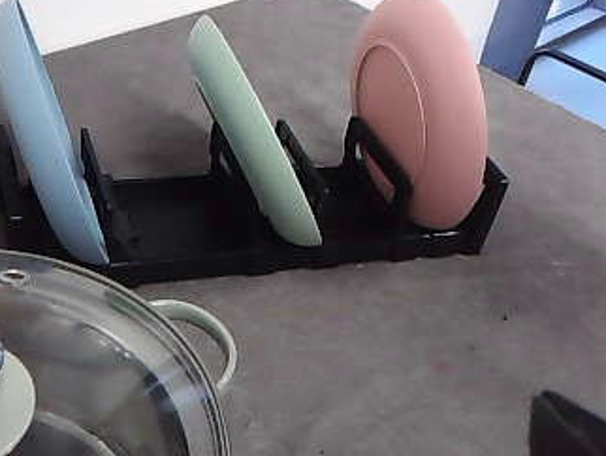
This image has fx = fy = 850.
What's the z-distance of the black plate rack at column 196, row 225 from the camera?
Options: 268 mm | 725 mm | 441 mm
725 mm
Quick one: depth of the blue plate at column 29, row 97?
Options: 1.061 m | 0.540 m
0.540 m
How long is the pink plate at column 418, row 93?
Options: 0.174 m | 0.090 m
0.174 m
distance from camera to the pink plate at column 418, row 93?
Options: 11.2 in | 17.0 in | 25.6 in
25.6 in
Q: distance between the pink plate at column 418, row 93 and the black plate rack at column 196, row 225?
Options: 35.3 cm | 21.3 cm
21.3 cm
